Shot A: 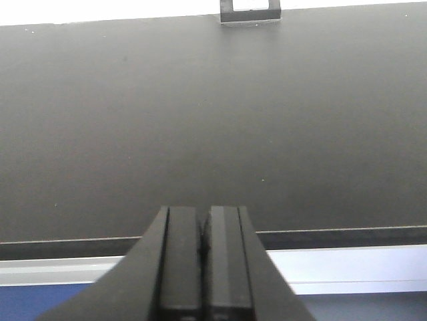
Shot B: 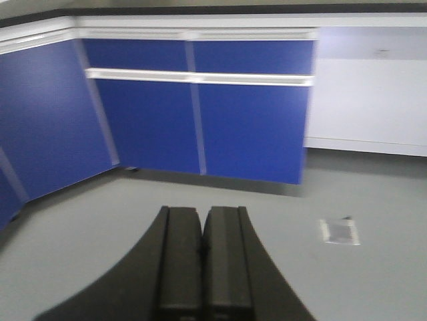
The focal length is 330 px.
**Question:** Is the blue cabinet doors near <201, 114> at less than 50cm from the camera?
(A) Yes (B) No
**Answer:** B

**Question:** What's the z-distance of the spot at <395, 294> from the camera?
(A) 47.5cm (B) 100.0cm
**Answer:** B

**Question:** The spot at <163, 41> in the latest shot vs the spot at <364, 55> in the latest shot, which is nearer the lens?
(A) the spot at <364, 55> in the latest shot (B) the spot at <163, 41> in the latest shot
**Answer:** B

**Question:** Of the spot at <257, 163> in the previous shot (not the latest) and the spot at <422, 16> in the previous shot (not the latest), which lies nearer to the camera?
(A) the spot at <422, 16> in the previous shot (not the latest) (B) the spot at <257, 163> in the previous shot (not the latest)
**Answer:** B

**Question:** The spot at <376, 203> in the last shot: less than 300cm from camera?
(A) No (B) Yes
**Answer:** B

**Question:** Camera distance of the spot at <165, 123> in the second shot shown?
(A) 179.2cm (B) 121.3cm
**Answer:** B

